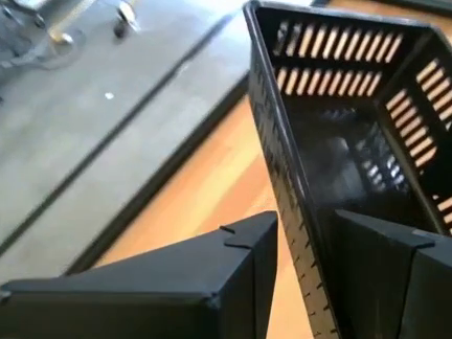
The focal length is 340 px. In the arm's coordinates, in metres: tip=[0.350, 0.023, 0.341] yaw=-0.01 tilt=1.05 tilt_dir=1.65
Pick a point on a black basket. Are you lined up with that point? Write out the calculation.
Black basket: pixel (359, 76)
Going straight down, the gripper lands at: (305, 249)
Error right in the image: about 0.044 m
Error up in the image: about 0.153 m
Image right, in the arm's axes = (cos(yaw), sin(yaw)) = (cos(-0.01), sin(-0.01)) = (1.000, -0.010)
Image up, in the arm's axes = (-sin(yaw), cos(yaw)) = (0.010, 1.000)
Move = error right * image right + error up * image up = 0.044 * (1.000, -0.010) + 0.153 * (0.010, 1.000) = (0.046, 0.153) m
New position = tip + move = (0.350, 0.023) + (0.046, 0.153) = (0.396, 0.176) m
Distance to move = sqrt(0.046^2 + 0.153^2) = 0.160 m
Lined up (within 0.02 m)? 0.160 >= 0.02, so no
